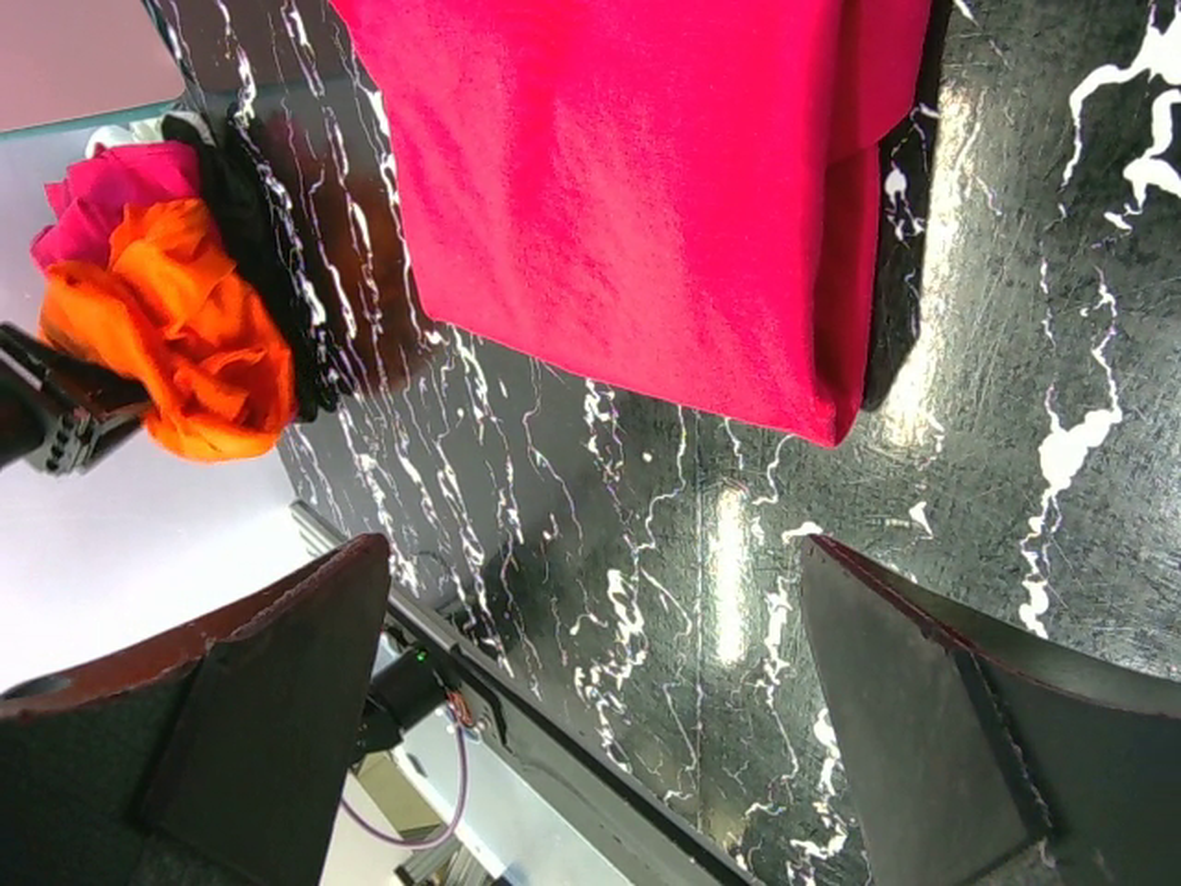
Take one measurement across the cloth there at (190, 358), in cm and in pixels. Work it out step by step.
Physical size ~ 17.0 cm
Edge pixels: (110, 253), (262, 453)
Size in pixels = sqrt((262 - 110)**2 + (453 - 253)**2) = 251 px
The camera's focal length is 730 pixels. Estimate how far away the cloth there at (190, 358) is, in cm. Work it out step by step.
Distance = focal length * physical size / size in pixels = 730 * 17.0 / 251 = 49.4 cm
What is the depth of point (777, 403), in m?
0.216
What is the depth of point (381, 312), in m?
0.452
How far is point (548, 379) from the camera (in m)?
0.353
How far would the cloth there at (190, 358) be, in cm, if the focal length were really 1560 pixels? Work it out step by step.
Distance = focal length * physical size / size in pixels = 1560 * 17.0 / 251 = 105.7 cm
